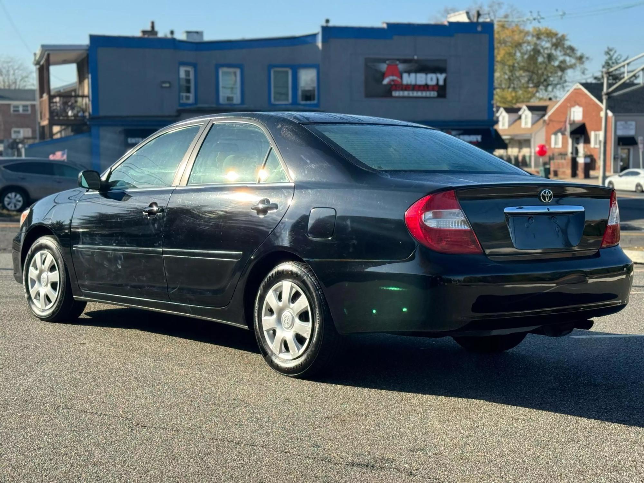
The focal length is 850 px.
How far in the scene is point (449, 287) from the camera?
4391 millimetres

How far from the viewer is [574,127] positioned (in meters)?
74.9

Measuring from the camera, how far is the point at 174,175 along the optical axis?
19.5 ft

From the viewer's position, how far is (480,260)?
446 cm

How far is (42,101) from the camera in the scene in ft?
148

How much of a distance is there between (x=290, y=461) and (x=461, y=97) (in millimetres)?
37870

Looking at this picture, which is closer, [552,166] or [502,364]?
[502,364]

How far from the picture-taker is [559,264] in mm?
4656

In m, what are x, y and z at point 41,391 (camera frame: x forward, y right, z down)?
(4.80, -1.58, 0.84)

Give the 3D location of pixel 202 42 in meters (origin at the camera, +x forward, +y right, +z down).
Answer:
(39.31, -5.52, -9.20)

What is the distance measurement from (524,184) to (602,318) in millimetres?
3243

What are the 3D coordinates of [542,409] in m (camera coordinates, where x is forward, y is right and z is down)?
(4.50, 1.17, 0.89)

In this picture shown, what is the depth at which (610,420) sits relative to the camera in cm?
429

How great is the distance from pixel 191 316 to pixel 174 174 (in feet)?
3.30

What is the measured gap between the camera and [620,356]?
5.81 metres

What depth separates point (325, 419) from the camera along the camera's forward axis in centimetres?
429

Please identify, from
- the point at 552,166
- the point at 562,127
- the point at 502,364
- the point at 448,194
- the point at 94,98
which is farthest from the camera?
the point at 562,127

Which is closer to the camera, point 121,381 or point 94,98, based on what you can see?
point 121,381

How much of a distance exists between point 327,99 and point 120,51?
9.61 meters

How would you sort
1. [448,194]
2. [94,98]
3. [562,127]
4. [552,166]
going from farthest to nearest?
1. [562,127]
2. [552,166]
3. [94,98]
4. [448,194]

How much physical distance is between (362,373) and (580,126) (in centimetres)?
7405

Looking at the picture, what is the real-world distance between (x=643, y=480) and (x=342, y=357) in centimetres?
254

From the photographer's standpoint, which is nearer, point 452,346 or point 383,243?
point 383,243
